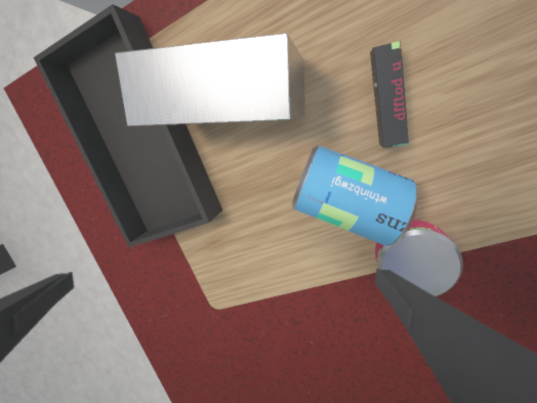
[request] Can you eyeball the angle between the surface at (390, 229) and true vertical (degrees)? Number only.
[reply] 78
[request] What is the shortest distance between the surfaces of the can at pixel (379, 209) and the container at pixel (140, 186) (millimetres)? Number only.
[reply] 106
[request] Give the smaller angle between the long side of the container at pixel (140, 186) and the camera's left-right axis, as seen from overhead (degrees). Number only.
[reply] 68
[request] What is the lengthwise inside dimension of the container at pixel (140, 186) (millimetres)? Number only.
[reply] 249
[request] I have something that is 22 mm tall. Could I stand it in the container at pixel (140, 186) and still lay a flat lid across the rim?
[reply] yes
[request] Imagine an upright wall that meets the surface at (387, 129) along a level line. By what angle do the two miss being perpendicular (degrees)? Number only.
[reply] 1
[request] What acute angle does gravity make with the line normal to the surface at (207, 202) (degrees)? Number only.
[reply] 89
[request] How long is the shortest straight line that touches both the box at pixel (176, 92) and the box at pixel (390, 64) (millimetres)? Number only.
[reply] 69
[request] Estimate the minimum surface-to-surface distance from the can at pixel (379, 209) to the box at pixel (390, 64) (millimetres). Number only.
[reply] 20
